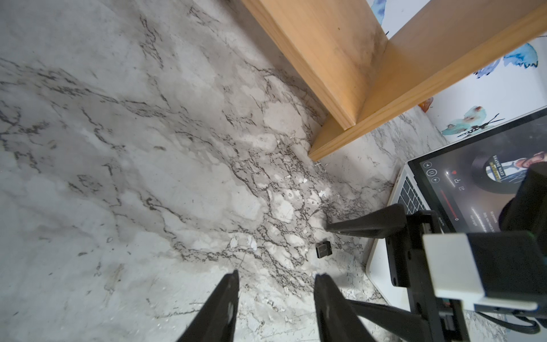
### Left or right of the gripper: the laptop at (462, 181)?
right

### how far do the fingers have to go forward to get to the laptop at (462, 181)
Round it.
0.22 m

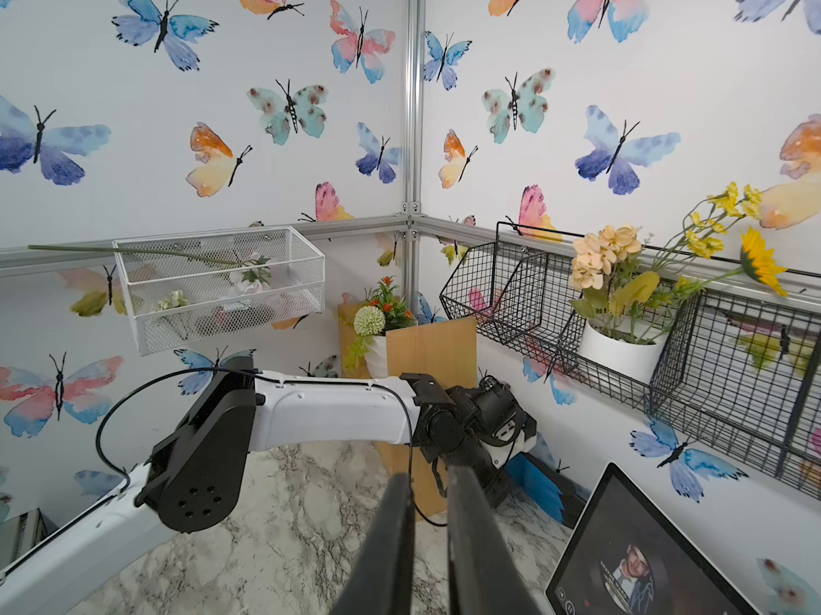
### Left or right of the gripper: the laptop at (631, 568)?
right

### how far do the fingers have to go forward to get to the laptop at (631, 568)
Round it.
0.16 m

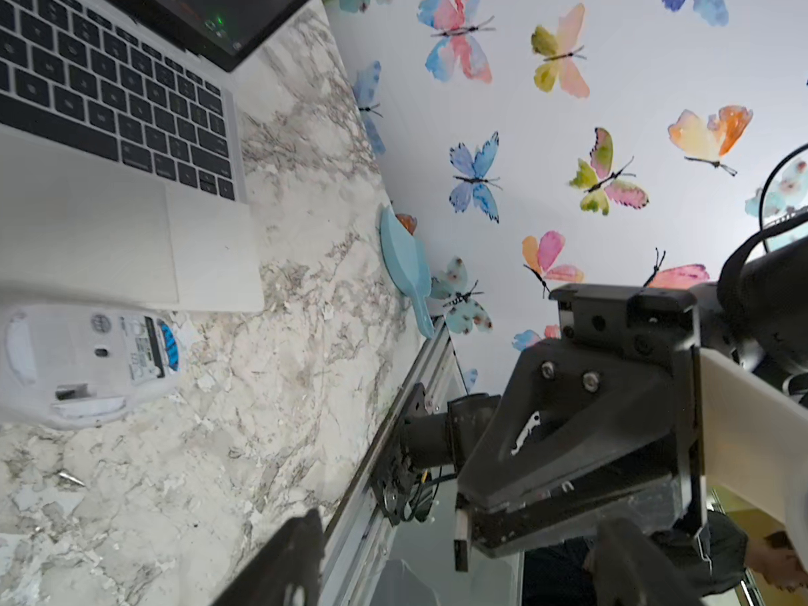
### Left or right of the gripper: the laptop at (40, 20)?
left

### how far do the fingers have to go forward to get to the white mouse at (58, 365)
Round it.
0.12 m

